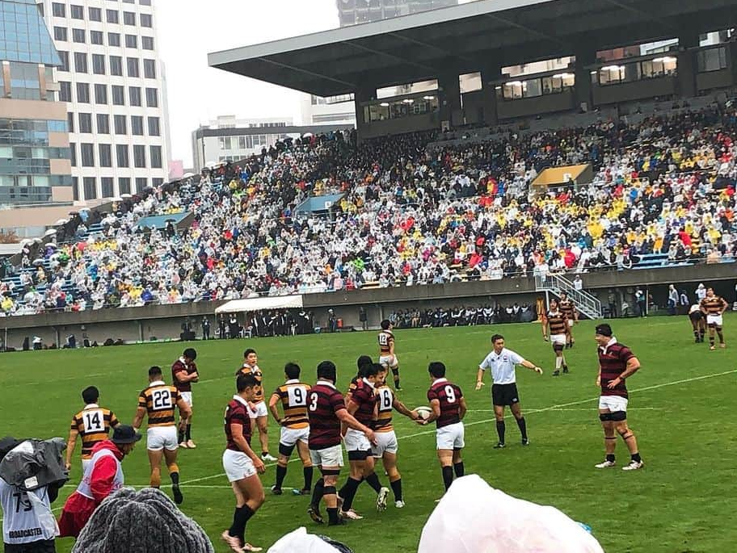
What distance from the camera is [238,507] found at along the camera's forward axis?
1390 cm

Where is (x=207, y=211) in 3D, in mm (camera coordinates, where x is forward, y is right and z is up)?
(71666, -8973, 3598)

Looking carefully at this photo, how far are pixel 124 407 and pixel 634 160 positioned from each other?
111ft

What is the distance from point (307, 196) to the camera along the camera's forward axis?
68.5m

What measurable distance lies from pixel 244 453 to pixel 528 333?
3048 centimetres

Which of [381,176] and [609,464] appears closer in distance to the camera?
[609,464]

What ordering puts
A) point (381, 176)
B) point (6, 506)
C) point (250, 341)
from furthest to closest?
point (381, 176), point (250, 341), point (6, 506)

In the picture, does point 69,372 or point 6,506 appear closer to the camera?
point 6,506

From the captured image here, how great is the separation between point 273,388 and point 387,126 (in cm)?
4222

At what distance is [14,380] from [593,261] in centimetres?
2280

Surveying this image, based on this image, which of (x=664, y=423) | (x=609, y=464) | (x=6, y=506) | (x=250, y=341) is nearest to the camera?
(x=6, y=506)

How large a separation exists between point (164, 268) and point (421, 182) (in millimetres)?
13862

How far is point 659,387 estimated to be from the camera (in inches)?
1036

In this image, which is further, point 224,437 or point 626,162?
point 626,162

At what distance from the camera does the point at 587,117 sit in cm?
6405

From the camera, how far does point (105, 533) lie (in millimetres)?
4067

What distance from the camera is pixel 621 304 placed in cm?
5039

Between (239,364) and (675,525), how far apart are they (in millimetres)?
28545

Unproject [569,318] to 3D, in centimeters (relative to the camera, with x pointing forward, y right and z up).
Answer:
(3559, 552, -116)

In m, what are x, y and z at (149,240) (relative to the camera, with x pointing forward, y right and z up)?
(70.21, -11.92, 1.98)

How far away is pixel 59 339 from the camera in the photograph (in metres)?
65.1

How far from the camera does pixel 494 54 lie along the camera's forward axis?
67.3 metres

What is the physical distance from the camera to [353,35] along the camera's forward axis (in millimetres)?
61076
